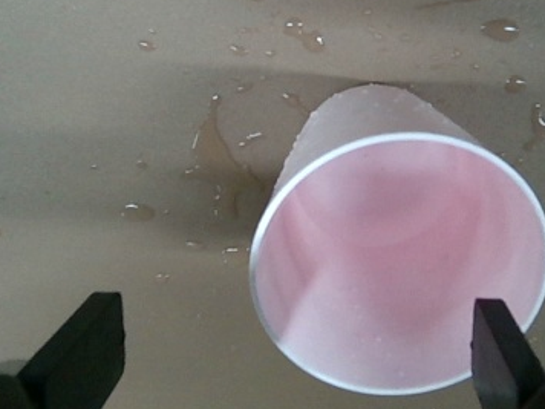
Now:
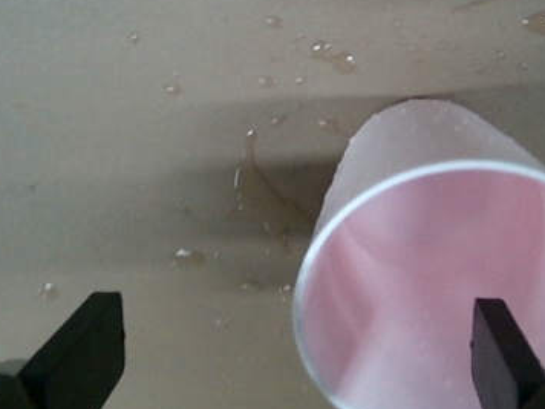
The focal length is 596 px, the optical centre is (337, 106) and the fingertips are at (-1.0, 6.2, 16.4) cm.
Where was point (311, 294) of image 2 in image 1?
[267, 244]
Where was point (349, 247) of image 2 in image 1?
[297, 213]
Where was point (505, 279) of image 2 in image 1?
[437, 256]
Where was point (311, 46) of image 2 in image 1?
[285, 22]
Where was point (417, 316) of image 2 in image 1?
[354, 280]
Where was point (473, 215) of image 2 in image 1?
[414, 197]
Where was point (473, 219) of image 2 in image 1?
[415, 197]
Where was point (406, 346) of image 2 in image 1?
[343, 306]
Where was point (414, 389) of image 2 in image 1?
[347, 342]
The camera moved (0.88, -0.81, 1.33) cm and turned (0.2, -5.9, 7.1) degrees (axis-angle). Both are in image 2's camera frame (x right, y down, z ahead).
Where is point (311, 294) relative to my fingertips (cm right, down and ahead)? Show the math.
In image 1: (267, 244)
Lens distortion: small
With the camera's turn undone = (267, 244) rotated by (-0.2, 5.9, -7.1) degrees = (346, 249)
Shift in y = 249 − 294 = -45 px
Pixels from centre = 249 − 106 = 143 px
Depth = (focal length × move down − pixels from centre × move ahead) / shift = (596 × (-0.81) − 143 × 1.33) / (-45) = (-482.76 − 190.19) / (-45) = -672.95 / (-45) = 15.0 cm
Right of the camera = (x − centre x) × depth / focal length = (311 − 337) × 15.0 / 596 = -0.7 cm
Down from the camera = (y − centre y) × depth / focal length = (294 − 106) × 15.0 / 596 = 4.7 cm
Offset = (right, down, depth) − fingertips = (-0.7, 4.7, 15.0) − (-1.0, 6.2, 16.4) = (0.3, -1.5, -1.4) cm
Would the fingertips close on that exact spot? maybe
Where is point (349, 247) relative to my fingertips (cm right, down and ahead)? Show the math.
In image 1: (297, 213)
Lens distortion: small
With the camera's turn undone = (297, 213) rotated by (-0.2, 5.9, -7.1) degrees = (372, 215)
Shift in y = 215 − 247 = -32 px
Pixels from centre = 215 − 106 = 109 px
Depth = (focal length × move down − pixels from centre × move ahead) / shift = (596 × (-0.81) − 109 × 1.33) / (-32) = (-482.76 − 144.97) / (-32) = -627.73 / (-32) = 19.6 cm
Right of the camera = (x − centre x) × depth / focal length = (349 − 337) × 19.6 / 596 = 0.4 cm
Down from the camera = (y − centre y) × depth / focal length = (247 − 106) × 19.6 / 596 = 4.6 cm
Offset = (right, down, depth) − fingertips = (0.4, 4.6, 19.6) − (-1.0, 6.2, 16.4) = (1.4, -1.6, 3.2) cm
Would the fingertips close on that exact spot? no
